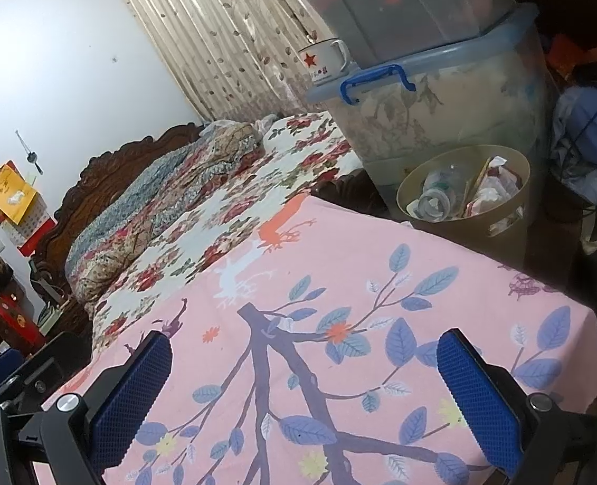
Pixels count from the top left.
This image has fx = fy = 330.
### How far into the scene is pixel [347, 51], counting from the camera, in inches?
About 23.0 in.

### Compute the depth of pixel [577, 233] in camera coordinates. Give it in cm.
About 46.7 cm.

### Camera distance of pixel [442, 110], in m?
About 0.483 m.

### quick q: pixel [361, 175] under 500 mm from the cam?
No.

